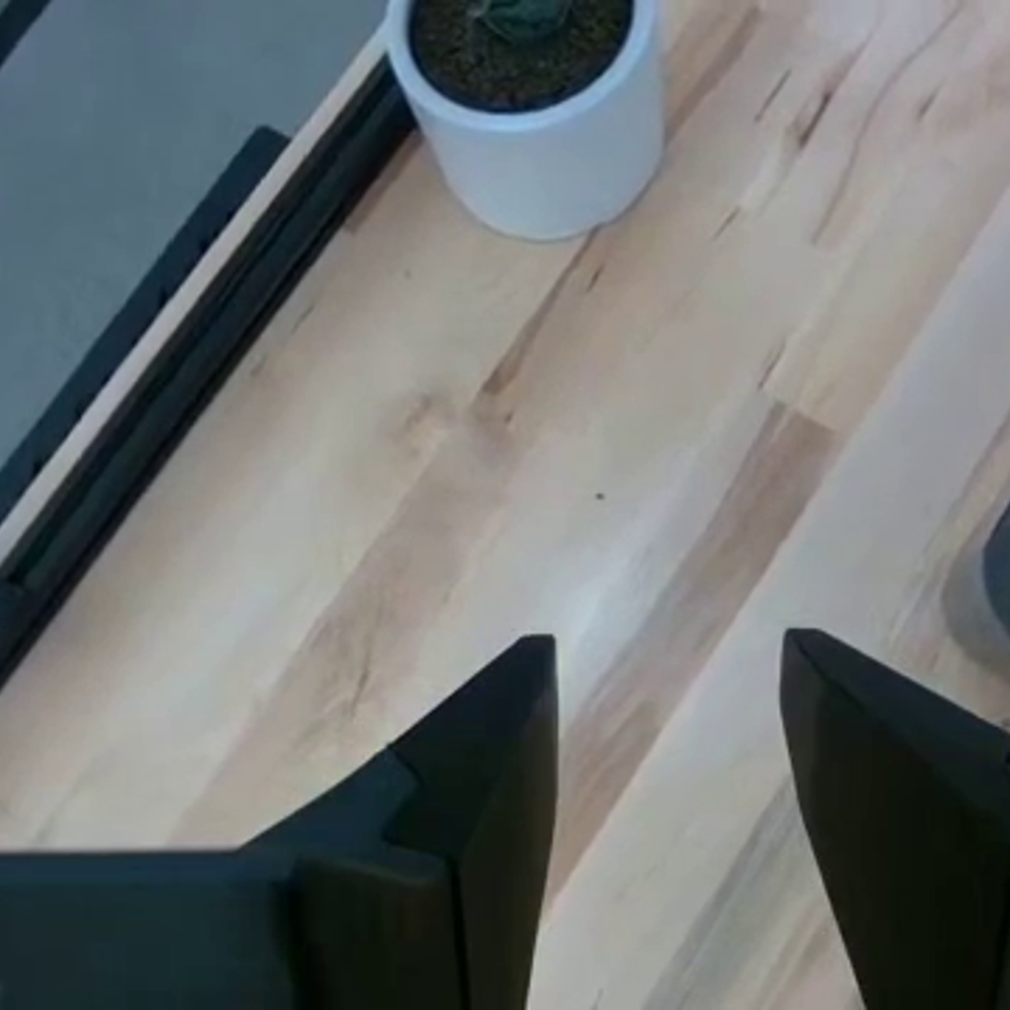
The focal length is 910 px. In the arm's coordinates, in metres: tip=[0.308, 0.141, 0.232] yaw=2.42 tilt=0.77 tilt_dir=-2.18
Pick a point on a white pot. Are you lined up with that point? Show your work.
White pot: pixel (554, 166)
Where the gripper would land if lowered vertically: (691, 833)
Error right in the image ≈ -0.037 m
Error up in the image ≈ 0.222 m
Image right, in the arm's axes = (cos(yaw), sin(yaw)) = (cos(2.42), sin(2.42)) = (-0.751, 0.661)
Image up, in the arm's axes = (-sin(yaw), cos(yaw)) = (-0.661, -0.751)
Move = error right × image right + error up × image up = -0.037 × (-0.751, 0.661) + 0.222 × (-0.661, -0.751) = (-0.119, -0.191) m
Goal = tip + move = (0.308, 0.141) + (-0.119, -0.191) = (0.189, -0.050) m
Length of the move = √((-0.119)² + (-0.191)²) = 0.225 m
Lined up (within 0.02 m)? 0.225 ≥ 0.02, so no
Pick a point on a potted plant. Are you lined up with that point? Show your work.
Potted plant: pixel (528, 74)
Where the gripper would land if lowered vertically: (691, 833)
Error right in the image ≈ -0.042 m
Error up in the image ≈ 0.239 m
Image right, in the arm's axes = (cos(yaw), sin(yaw)) = (cos(2.42), sin(2.42)) = (-0.751, 0.661)
Image up, in the arm's axes = (-sin(yaw), cos(yaw)) = (-0.661, -0.751)
Move = error right × image right + error up × image up = -0.042 × (-0.751, 0.661) + 0.239 × (-0.661, -0.751) = (-0.126, -0.207) m
Goal = tip + move = (0.308, 0.141) + (-0.126, -0.207) = (0.182, -0.066) m
Length of the move = √((-0.126)² + (-0.207)²) = 0.242 m
Lined up (within 0.02 m)? 0.242 ≥ 0.02, so no
